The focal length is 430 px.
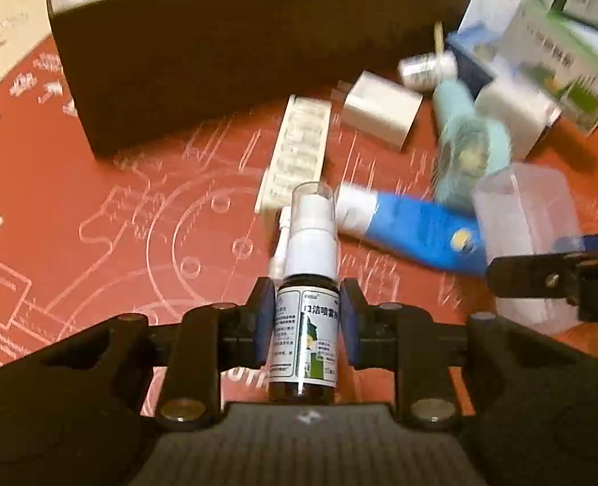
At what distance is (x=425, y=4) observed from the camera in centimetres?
29.8

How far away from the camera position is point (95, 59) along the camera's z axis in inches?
8.05

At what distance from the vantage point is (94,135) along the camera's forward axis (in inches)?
9.89

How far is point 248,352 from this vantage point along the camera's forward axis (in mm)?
105

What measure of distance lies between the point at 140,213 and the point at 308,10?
0.172m

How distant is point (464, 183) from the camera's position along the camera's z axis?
0.800ft

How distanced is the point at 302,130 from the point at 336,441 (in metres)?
0.210

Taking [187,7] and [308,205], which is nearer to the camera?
[308,205]

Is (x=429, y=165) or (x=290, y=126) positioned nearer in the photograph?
(x=290, y=126)

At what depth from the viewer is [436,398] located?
6.7 cm

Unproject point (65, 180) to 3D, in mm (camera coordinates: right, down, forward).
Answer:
(-160, -38, 259)

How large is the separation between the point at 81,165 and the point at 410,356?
26.3 cm

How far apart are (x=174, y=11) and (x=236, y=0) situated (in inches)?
1.53

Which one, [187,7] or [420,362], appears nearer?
[420,362]

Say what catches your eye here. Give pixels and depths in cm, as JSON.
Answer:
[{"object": "blue tube", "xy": [412, 229], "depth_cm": 25.1}, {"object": "dark brown open box", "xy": [228, 26], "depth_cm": 23.4}, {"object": "small brown spray bottle", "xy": [305, 307], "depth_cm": 13.9}]

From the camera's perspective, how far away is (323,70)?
31.4 centimetres

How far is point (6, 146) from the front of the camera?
0.870ft

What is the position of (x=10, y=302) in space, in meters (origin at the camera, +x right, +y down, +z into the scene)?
(-0.173, 0.042, 0.214)
